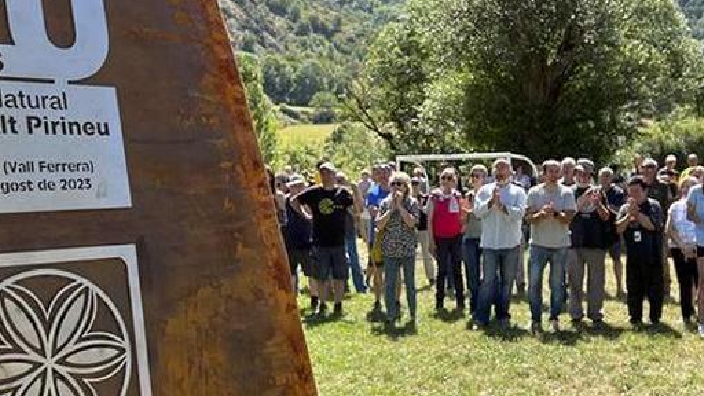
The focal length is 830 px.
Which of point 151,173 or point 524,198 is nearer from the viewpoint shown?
point 151,173

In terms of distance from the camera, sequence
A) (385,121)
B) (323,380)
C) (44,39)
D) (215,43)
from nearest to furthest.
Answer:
(44,39) < (215,43) < (323,380) < (385,121)

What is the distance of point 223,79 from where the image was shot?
244 centimetres

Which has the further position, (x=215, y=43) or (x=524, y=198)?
(x=524, y=198)

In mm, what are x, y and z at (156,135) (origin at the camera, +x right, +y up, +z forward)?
(-511, 167, 2251)

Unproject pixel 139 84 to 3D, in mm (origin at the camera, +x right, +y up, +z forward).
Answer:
(-554, 300, 2243)

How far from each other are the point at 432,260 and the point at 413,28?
27674mm

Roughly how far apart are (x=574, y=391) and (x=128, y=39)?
20.5ft

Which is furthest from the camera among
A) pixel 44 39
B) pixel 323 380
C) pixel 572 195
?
pixel 572 195

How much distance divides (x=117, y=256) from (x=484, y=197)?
857cm

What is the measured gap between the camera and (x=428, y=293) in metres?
13.4

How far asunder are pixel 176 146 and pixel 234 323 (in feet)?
1.65

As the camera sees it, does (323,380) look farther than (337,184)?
No

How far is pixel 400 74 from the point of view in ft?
140

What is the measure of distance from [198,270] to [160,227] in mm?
156

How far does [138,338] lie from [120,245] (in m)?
0.23

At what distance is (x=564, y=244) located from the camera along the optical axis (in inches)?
395

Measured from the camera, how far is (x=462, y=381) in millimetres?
7977

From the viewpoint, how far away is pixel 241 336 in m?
2.34

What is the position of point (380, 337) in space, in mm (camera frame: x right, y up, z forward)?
(350, -1662, 10096)

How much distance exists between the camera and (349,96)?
46.3 metres

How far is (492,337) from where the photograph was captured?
972 cm

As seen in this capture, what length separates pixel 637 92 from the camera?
29364 millimetres
